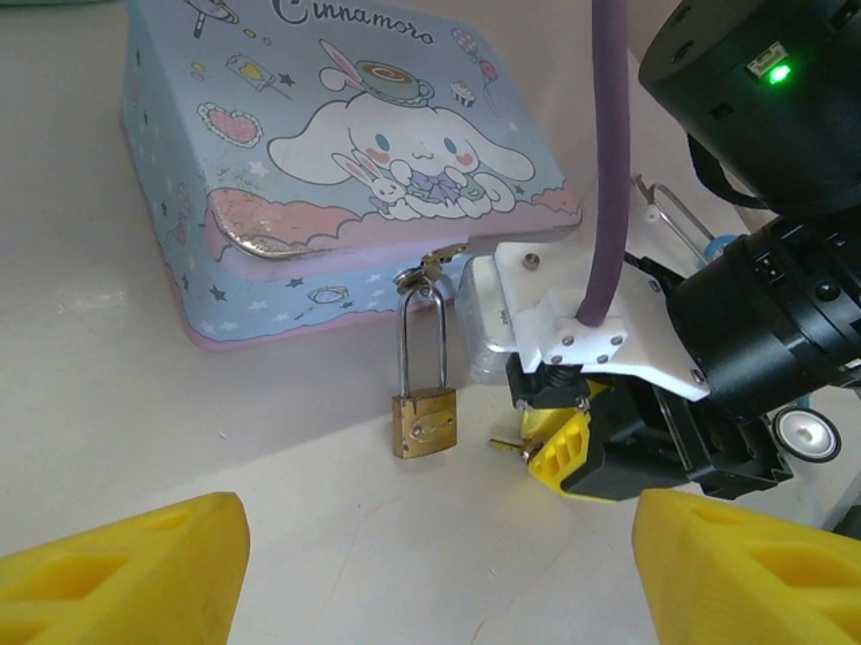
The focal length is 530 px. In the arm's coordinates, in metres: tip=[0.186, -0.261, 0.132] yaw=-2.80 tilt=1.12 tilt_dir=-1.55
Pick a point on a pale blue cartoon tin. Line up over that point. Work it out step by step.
Pale blue cartoon tin: pixel (350, 148)
Where the gripper would land: (252, 586)
Offset right in the image ~ -0.010 m (as if seen from straight overhead; perspective puts the point's pixel right of the landing spot)
Offset up in the image ~ 0.135 m
Image right, in the arm's axes = (cos(yaw), sin(yaw)) = (cos(-2.80), sin(-2.80)) = (-0.942, -0.335)
Image up, in the arm's axes = (-sin(yaw), cos(yaw)) = (0.335, -0.942)
Move = offset right * image right + offset up * image up = -0.010 * (-0.942, -0.335) + 0.135 * (0.335, -0.942) = (0.055, -0.124) m
Goal = tip + move = (0.186, -0.261) + (0.055, -0.124) = (0.241, -0.385) m
Distance to move = sqrt(0.055**2 + (-0.124)**2) = 0.136 m
Lined up before the move (within 0.02 m)? 0.136 >= 0.02, so no
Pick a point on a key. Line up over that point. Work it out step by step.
Key: pixel (509, 444)
Where the gripper would land: (252, 586)
Offset right in the image ~ 0.113 m
Offset up in the image ~ 0.069 m
Image right, in the arm's axes = (cos(yaw), sin(yaw)) = (cos(-2.80), sin(-2.80)) = (-0.942, -0.335)
Image up, in the arm's axes = (-sin(yaw), cos(yaw)) = (0.335, -0.942)
Move = offset right * image right + offset up * image up = 0.113 * (-0.942, -0.335) + 0.069 * (0.335, -0.942) = (-0.083, -0.103) m
Goal = tip + move = (0.186, -0.261) + (-0.083, -0.103) = (0.103, -0.364) m
Distance to move = sqrt((-0.083)**2 + (-0.103)**2) = 0.132 m
Lined up before the move (within 0.02 m)? 0.132 >= 0.02, so no
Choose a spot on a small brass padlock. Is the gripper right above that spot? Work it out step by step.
Small brass padlock: pixel (424, 421)
Where the gripper would land: (252, 586)
Offset right in the image ~ 0.055 m
Offset up in the image ~ 0.065 m
Image right, in the arm's axes = (cos(yaw), sin(yaw)) = (cos(-2.80), sin(-2.80)) = (-0.942, -0.335)
Image up, in the arm's axes = (-sin(yaw), cos(yaw)) = (0.335, -0.942)
Move = offset right * image right + offset up * image up = 0.055 * (-0.942, -0.335) + 0.065 * (0.335, -0.942) = (-0.030, -0.080) m
Goal = tip + move = (0.186, -0.261) + (-0.030, -0.080) = (0.156, -0.341) m
Distance to move = sqrt((-0.030)**2 + (-0.080)**2) = 0.085 m
Lined up (within 0.02 m)? 0.085 >= 0.02, so no
